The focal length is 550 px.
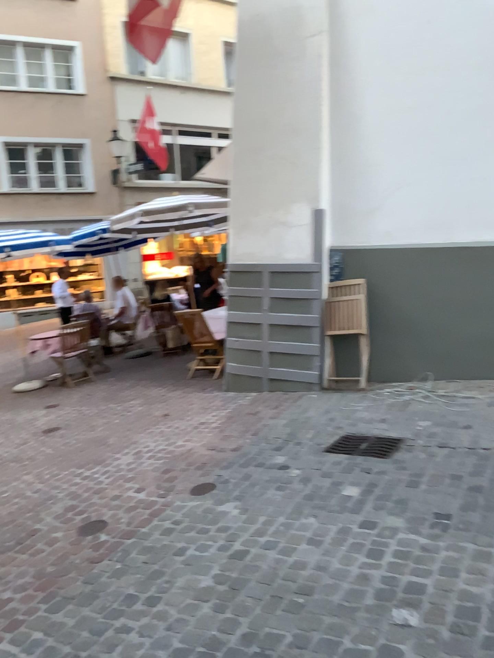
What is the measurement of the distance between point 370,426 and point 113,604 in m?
2.37

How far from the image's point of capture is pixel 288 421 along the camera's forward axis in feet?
15.0

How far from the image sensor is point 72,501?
364cm

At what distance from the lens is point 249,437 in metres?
4.34

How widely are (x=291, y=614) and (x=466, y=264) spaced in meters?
3.53

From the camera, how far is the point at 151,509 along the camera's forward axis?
131 inches

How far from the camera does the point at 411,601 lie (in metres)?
2.13

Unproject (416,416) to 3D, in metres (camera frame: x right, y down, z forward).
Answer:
(1.32, 0.73, 4.23)

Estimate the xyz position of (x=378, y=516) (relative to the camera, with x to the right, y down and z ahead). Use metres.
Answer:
(0.68, 1.00, 2.81)

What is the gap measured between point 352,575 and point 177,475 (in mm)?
1716

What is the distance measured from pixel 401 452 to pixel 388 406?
1.01m

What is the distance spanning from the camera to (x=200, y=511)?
10.5 feet

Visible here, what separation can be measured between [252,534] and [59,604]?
3.15 ft

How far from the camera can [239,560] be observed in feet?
8.55

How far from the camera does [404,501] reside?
293cm

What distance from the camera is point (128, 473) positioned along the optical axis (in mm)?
3979

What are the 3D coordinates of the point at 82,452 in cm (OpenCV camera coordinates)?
(-137, 110, 460)
